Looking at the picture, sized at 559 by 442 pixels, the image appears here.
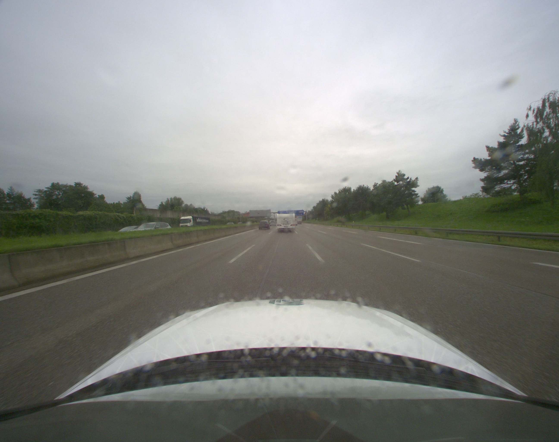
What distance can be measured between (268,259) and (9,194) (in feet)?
204

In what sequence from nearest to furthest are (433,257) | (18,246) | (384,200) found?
(18,246), (433,257), (384,200)

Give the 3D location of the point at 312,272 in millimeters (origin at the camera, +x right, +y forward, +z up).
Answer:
(862, 6243, -1542)

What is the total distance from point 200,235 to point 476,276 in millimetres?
15680

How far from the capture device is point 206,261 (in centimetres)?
815

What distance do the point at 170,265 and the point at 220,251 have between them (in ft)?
11.0

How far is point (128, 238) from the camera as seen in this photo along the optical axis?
9.09 metres

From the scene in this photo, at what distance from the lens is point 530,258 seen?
25.3 ft

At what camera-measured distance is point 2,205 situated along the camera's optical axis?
39445 mm

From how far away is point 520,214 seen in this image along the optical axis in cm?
2219

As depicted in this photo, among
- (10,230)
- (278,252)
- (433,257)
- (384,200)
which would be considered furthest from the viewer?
(384,200)

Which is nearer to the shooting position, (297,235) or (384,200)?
(297,235)

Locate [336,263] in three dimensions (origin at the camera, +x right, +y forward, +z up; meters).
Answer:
(1.90, 7.48, -1.53)

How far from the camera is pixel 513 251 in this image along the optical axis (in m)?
9.62

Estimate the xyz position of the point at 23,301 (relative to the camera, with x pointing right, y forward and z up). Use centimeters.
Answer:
(-515, 414, -159)

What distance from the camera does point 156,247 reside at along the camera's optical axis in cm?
1062

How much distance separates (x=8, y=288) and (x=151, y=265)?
3.11 m

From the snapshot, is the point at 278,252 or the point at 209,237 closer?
the point at 278,252

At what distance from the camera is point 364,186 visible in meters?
72.0

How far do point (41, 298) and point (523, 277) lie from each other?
11.2 meters

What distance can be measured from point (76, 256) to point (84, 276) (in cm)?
119

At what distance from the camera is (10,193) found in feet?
135

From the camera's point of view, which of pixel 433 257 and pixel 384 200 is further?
pixel 384 200
